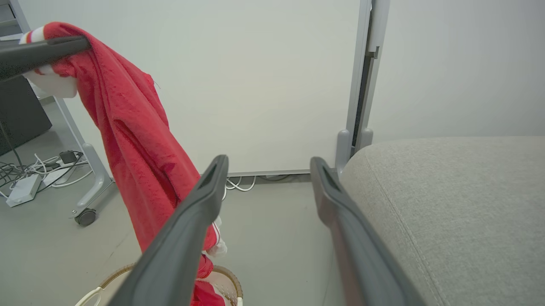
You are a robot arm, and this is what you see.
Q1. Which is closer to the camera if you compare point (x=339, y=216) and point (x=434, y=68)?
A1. point (x=339, y=216)

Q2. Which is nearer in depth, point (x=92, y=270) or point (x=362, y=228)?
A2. point (x=362, y=228)

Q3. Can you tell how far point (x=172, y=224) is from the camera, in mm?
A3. 70

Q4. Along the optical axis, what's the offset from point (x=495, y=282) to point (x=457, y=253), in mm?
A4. 32

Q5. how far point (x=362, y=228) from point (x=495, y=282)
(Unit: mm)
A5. 227

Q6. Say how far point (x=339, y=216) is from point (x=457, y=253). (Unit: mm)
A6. 233

